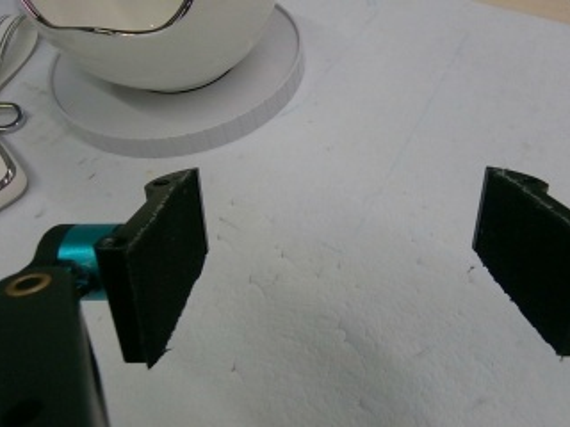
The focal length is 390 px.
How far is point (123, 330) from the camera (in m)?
0.075
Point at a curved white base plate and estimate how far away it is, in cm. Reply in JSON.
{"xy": [138, 123], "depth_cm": 22.3}
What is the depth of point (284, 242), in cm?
19.0
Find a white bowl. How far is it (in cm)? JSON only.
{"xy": [154, 45], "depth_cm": 18.0}
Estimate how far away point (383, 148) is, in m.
0.223
